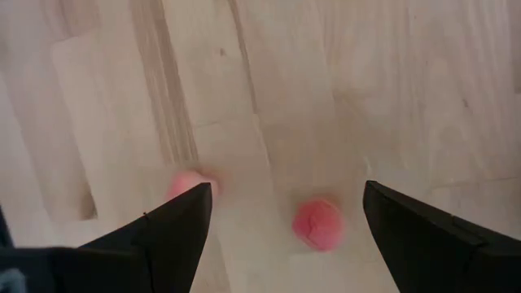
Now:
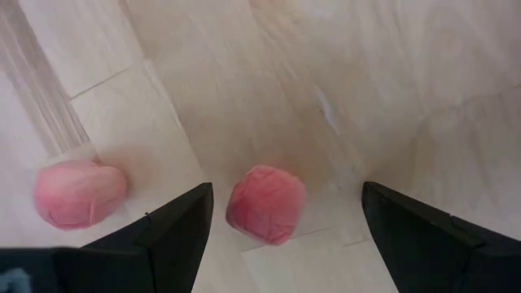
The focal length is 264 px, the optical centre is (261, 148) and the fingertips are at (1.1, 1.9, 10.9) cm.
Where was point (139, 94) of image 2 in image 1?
[243, 135]
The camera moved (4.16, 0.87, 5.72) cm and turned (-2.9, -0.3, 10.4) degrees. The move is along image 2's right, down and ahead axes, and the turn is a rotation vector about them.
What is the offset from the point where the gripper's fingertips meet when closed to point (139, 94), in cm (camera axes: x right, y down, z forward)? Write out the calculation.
Same point in image 1: (243, 135)
Lens distortion: small
With the camera's turn undone = (243, 135) rotated by (2.9, 0.3, -10.4) degrees = (241, 125)
Shift in x = 241 − 139 = 102 px
Pixels from centre = 241 − 261 = -20 px
Depth = (focal length × move right − pixels from centre × move ahead) / shift = (264 × 4.16 − (-20) × 5.72) / 102 = (1098.24 − (-114.4)) / 102 = 1212.64 / 102 = 11.9 cm
Right of the camera = (x − centre x) × depth / focal length = (139 − 261) × 11.9 / 264 = -5.5 cm
Down from the camera = (y − centre y) × depth / focal length = (94 − 148) × 11.9 / 264 = -2.4 cm
Offset = (right, down, depth) − fingertips = (-5.5, -2.4, 11.9) − (1.1, 1.9, 10.9) = (-6.6, -4.3, 1.0) cm
Between the fingers? no
